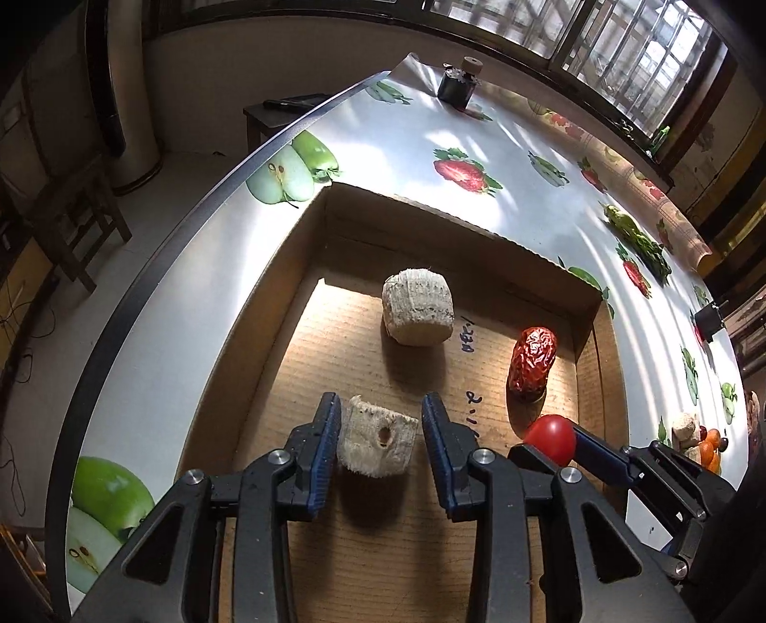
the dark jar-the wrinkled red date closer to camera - The wrinkled red date
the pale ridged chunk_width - 3.4 cm
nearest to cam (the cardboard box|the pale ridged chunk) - The pale ridged chunk
